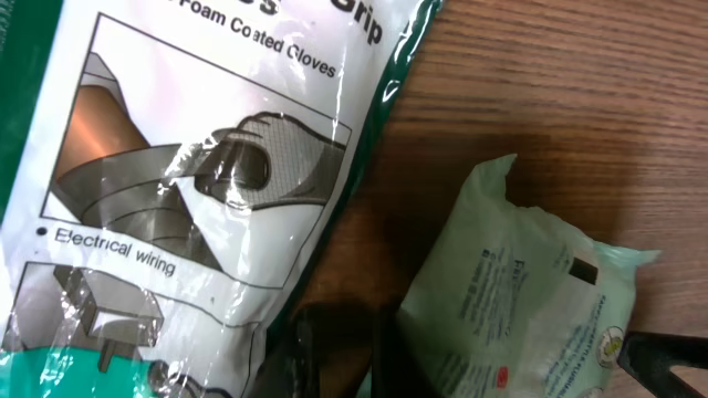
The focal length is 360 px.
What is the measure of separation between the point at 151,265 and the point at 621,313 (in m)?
0.127

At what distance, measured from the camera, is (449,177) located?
10.4 centimetres

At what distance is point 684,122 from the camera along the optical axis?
0.423 feet

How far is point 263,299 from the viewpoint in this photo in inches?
3.12

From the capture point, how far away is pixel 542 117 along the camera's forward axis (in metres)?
0.109

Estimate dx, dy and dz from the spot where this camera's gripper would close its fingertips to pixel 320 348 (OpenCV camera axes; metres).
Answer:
(-0.009, 0.009, 0.007)

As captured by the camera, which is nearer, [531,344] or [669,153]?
[531,344]

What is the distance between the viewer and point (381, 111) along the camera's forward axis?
8.6cm

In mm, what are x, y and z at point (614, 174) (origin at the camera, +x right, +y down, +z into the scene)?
(90, -9, 124)

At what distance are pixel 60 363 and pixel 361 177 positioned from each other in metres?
0.077

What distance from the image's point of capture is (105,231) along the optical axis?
69 millimetres

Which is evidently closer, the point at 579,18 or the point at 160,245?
the point at 160,245

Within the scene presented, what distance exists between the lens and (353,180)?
0.087 metres

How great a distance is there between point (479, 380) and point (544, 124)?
0.252ft

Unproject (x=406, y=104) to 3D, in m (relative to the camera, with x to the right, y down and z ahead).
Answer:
(0.014, -0.025, 0.095)

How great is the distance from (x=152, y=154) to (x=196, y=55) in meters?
0.020

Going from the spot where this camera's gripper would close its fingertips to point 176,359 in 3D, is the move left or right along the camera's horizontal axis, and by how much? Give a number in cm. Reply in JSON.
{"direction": "left", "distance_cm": 3.7}

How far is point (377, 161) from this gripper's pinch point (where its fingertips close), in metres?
0.044

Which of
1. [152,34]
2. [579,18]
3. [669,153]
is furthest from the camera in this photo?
[669,153]

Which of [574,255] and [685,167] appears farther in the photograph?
[685,167]

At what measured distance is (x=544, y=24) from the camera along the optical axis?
0.338 ft

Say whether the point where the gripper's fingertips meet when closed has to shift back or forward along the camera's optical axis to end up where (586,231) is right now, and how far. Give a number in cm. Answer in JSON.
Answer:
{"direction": "forward", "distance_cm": 3.0}

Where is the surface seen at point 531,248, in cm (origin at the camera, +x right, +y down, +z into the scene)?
(4.5, 1.2, 9.2)

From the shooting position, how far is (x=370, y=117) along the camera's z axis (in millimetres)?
83

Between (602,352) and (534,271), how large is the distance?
0.127ft

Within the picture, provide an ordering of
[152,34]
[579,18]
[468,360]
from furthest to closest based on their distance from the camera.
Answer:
[579,18]
[468,360]
[152,34]
